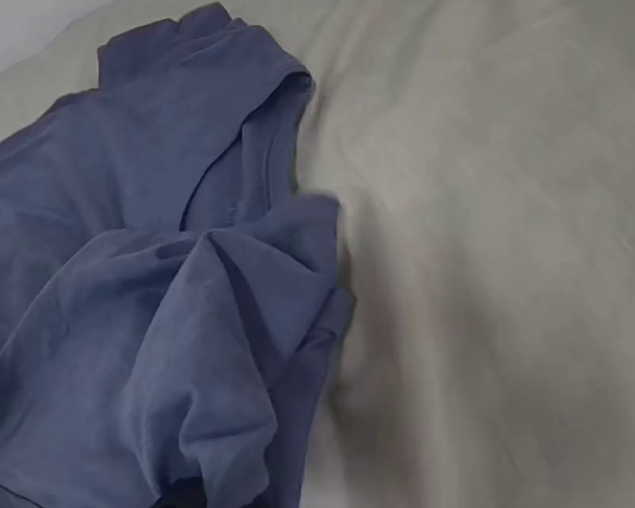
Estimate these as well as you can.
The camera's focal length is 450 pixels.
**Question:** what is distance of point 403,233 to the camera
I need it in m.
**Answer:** 0.218 meters.

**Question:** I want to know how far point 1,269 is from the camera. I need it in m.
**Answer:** 0.249 meters.

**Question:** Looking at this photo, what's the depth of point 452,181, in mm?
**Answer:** 231 millimeters.

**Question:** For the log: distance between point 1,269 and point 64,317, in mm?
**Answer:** 98 millimeters.

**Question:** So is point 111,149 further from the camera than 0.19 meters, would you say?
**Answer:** Yes.

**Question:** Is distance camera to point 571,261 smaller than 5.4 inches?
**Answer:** No.

